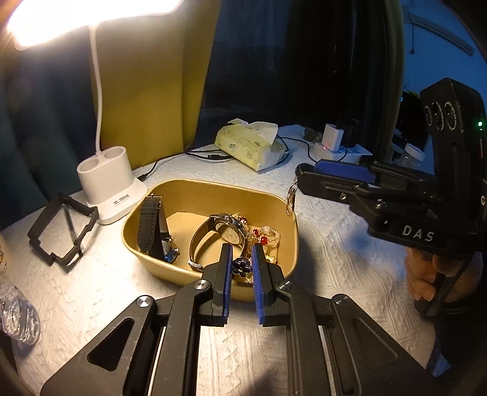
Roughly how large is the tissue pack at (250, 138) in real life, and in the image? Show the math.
True span ≈ 12.5 cm
Endpoints: (228, 124), (281, 157)
Span in the image = √((281 - 228)² + (157 - 124)²) = 62 px
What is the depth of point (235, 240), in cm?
20.8
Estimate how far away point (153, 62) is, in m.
0.22
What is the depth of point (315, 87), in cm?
63.7
